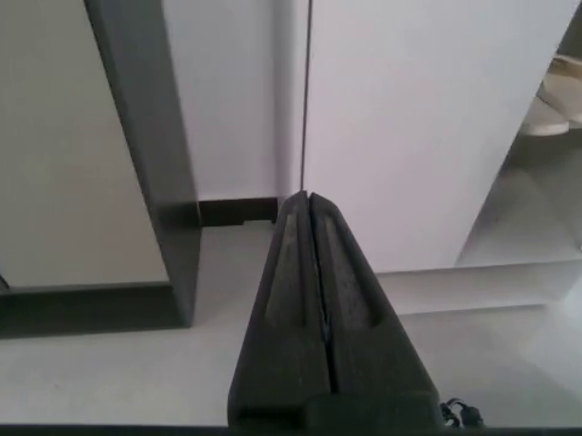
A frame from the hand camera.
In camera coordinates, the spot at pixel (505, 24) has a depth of 34 cm.
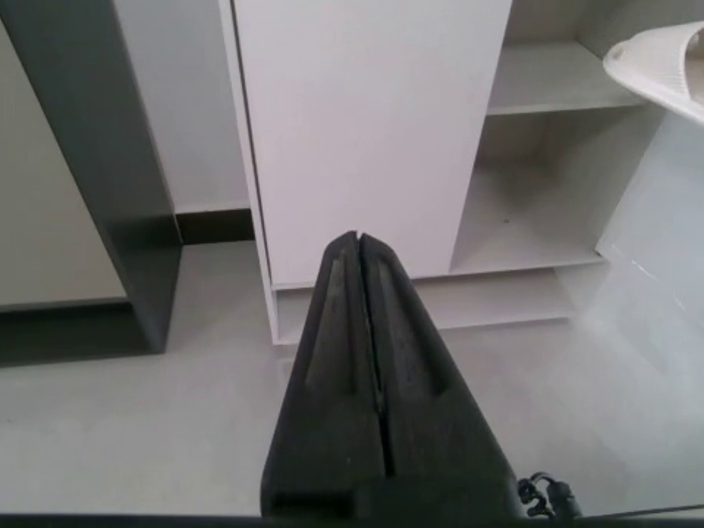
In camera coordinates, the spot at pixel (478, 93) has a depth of 45 cm.
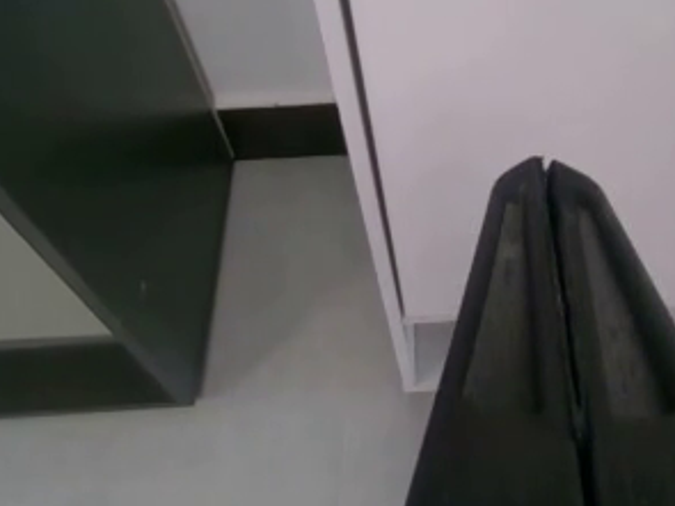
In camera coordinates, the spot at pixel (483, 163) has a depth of 33 cm.
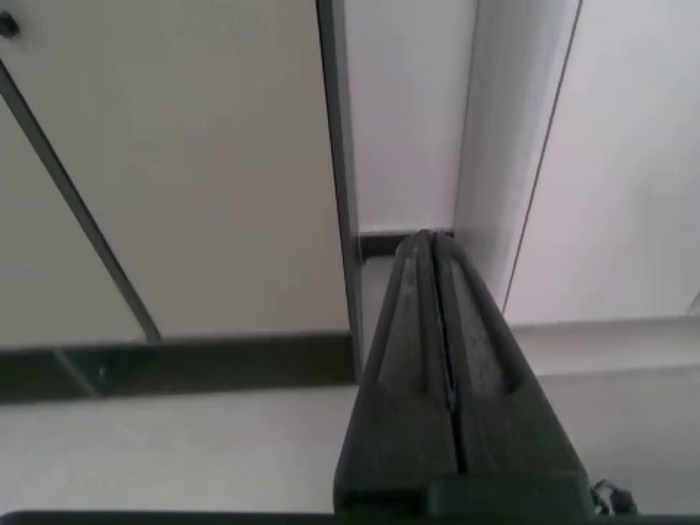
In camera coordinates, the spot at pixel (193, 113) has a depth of 37 cm.
